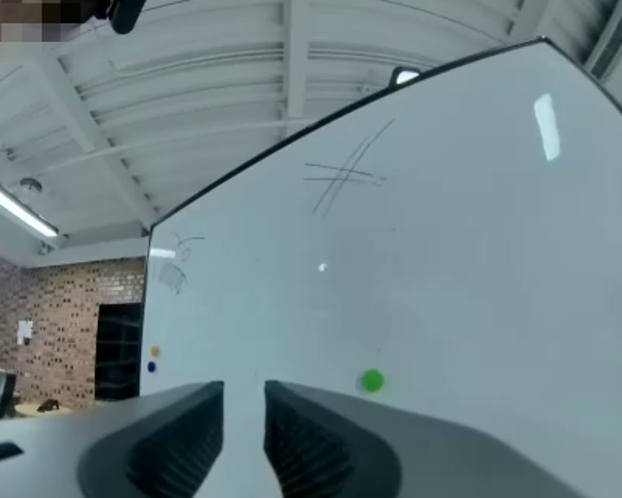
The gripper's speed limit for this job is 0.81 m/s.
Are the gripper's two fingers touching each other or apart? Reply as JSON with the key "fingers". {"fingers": "apart"}
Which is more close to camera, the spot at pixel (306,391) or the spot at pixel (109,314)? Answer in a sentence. Of the spot at pixel (306,391) and the spot at pixel (109,314), the lower depth value goes to the spot at pixel (306,391).
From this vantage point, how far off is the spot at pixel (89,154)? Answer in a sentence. The spot at pixel (89,154) appears at a camera distance of 117.5 centimeters.
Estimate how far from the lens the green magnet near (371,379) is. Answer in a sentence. From the lens, the green magnet near (371,379) is about 29.4 centimeters away.
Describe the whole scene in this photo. A two-fingered gripper is in front of a large whiteboard that has a few dark marker lines and some round coloured pieces on it. Above is a white ceiling with beams and a light, and a brick wall is visible in the background at the left.
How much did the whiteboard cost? The photo can't show what the whiteboard cost.
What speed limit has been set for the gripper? 0.81 m/s
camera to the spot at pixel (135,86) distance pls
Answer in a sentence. Seen from the camera, the spot at pixel (135,86) lies at a depth of 108.3 centimeters.
